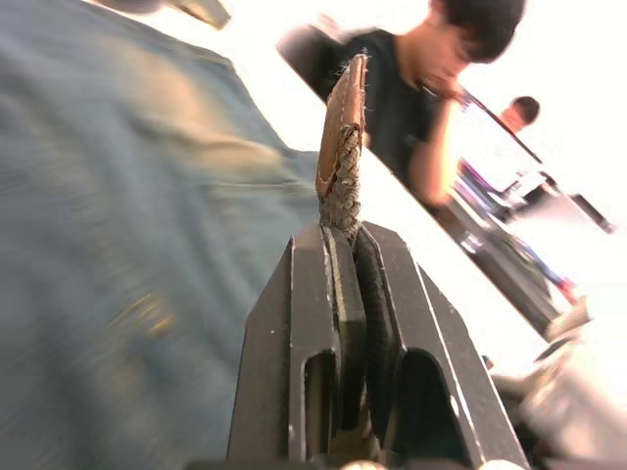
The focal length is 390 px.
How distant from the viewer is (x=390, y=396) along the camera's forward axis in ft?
0.197

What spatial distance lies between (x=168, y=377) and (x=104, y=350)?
2.9 centimetres

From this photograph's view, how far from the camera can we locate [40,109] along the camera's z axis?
0.222 metres

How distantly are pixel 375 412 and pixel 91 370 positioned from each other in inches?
5.21

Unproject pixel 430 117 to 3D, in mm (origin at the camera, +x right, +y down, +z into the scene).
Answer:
(288, -284, 934)

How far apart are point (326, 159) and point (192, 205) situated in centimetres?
18.9

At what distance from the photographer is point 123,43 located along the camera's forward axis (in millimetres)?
355

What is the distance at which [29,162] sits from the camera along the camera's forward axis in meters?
0.194

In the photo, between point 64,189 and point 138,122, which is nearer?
point 64,189

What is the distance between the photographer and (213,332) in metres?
0.203

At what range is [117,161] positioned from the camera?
0.240m

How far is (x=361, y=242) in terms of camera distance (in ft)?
0.262

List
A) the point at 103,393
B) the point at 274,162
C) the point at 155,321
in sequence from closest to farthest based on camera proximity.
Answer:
the point at 103,393 → the point at 155,321 → the point at 274,162

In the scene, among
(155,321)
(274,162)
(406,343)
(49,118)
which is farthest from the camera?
(274,162)

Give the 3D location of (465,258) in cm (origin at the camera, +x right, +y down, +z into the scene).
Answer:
(27.3, 4.3, 68.3)

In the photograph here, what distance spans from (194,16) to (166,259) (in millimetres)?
440

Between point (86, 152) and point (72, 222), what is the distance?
5.9 centimetres

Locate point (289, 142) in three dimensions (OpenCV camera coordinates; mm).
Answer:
(-27, -109, 460)

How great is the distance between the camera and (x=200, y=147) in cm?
31.5

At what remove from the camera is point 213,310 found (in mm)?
214

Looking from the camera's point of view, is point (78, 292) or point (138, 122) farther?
point (138, 122)

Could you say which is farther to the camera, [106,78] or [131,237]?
[106,78]

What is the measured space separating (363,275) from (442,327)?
0.055ft
